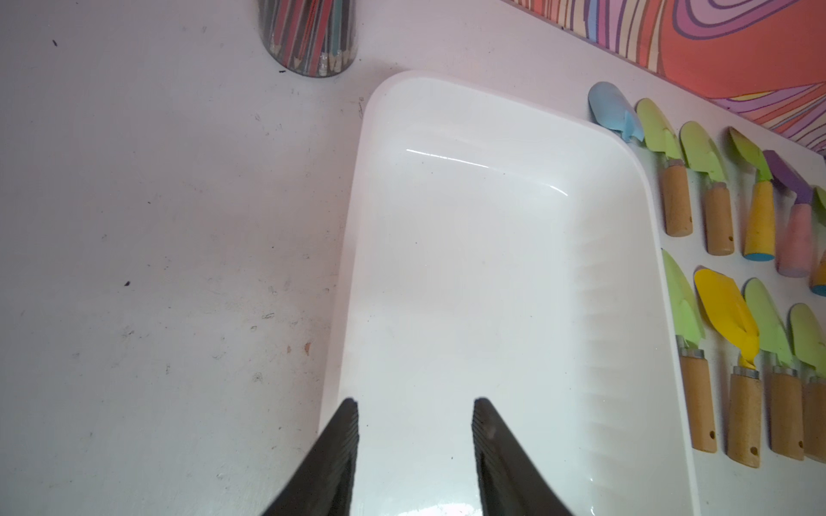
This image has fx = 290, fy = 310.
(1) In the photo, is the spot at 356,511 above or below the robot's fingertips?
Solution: below
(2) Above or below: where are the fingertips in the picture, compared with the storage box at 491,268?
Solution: below
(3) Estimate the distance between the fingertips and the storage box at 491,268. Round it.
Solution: 18cm
